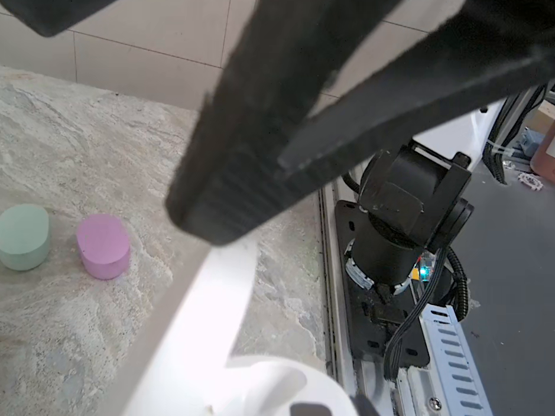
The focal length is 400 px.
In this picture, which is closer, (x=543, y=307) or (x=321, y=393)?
(x=321, y=393)

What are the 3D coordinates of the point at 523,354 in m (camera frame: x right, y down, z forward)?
(0.241, 0.135, 0.409)

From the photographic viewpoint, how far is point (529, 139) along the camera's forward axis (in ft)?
2.52

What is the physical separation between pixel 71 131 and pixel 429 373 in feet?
1.57

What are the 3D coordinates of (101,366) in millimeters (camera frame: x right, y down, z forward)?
(-135, 112, 301)

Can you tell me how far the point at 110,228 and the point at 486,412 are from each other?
1.191ft

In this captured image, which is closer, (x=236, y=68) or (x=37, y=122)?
(x=236, y=68)

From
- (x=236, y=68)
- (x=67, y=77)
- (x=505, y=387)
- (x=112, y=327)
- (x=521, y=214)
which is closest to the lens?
(x=236, y=68)

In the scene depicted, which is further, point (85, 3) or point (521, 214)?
point (521, 214)

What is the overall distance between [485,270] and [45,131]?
1.844ft

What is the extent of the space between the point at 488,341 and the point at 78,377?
375mm

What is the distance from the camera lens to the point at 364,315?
38.6cm

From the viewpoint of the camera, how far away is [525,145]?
763 mm

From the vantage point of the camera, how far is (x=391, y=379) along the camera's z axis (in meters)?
0.35

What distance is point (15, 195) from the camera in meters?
0.40

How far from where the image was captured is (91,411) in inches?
10.89

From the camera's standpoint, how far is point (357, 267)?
414mm

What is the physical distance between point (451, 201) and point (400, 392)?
0.513 ft

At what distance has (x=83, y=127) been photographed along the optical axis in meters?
0.51

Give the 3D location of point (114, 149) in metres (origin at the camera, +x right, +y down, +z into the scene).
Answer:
(-0.207, -0.069, 0.487)

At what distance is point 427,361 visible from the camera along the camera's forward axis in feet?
1.20

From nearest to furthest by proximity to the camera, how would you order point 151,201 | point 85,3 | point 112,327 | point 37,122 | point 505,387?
point 85,3
point 112,327
point 505,387
point 151,201
point 37,122

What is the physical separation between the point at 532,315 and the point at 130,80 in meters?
0.64
